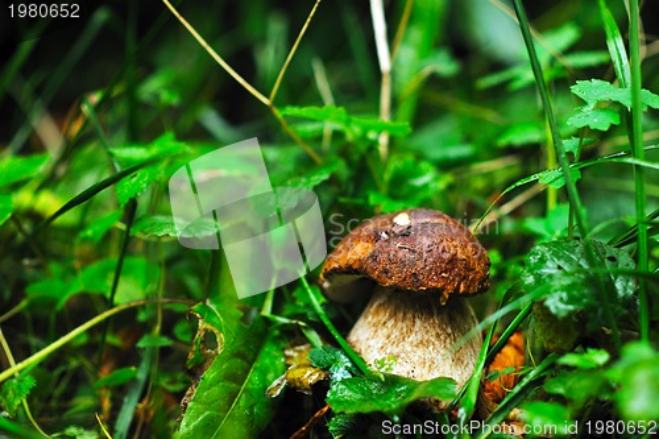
Q: Estimate, in the real 3D scene, the distance from the blade of grass over mushroom at (500, 339) to the brown mushroom cap at (407, 257). Measure in millimeters. Roughly is fine. Just the number.
A: 53
Q: depth from camera for the mushroom at (413, 293)
Measure in millimeters. Roughly is fine. Just the number.
A: 396
Q: Estimate depth: the green grass blade at (95, 190). Measure in millimeters. Roughly is fine. Just the number.
A: 383
Q: What's the z-distance of the blade of grass over mushroom at (500, 339) from the camera, in millimeters? Roughly is fine. Just the number.
A: 348
Q: how far past the green leaf at (385, 393) is the surface at (313, 232), depth-wise
Measure in millimeters. Roughly is fine. Just the number.
A: 102
Q: Tell me the distance from the viewpoint to the brown mushroom cap. Measure in millimeters. Roughly is fine. Just the number.
A: 363
